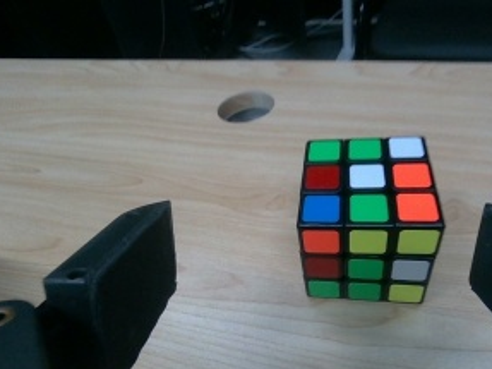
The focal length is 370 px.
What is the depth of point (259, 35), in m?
1.978
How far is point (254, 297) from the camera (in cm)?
19.0
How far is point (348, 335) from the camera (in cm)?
17.0
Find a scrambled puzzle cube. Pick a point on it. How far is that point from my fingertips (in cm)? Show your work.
Where the fingertips would meet: at (315, 227), depth: about 11.2 cm
Scrambled puzzle cube: at (371, 225), depth: about 14.2 cm
Ahead = object depth - fingertip depth = 14.2 - 11.2 = 3.0 cm
Right of the fingertips: about 2.4 cm
Down from the fingertips: about 0.1 cm
Straight-line distance = sqrt(ahead^2 + right^2 + down^2) = sqrt(3.0^2 + 2.4^2 + 0.1^2) = 3.8 cm
